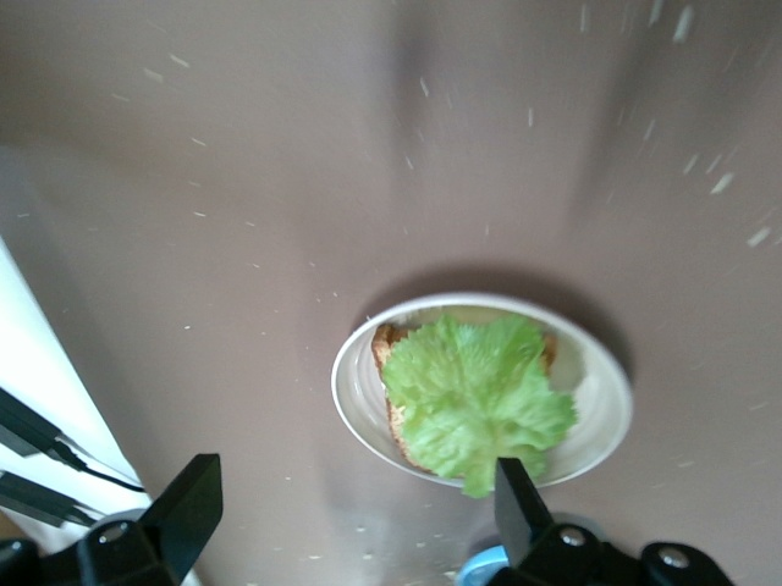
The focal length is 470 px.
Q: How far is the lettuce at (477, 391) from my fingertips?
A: The separation between the fingertips and the lettuce at (477, 391) measures 12 cm.
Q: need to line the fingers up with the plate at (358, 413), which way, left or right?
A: To bring the tool in line with the plate at (358, 413), nudge it left.
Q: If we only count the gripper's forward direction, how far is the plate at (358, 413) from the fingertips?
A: The gripper's remaining advance to be level with the plate at (358, 413) is 18 cm.
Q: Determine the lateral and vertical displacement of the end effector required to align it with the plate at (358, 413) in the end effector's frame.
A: The in-plane displacement from the gripper axis to the plate at (358, 413) amounts to 1 cm left and 5 cm down.
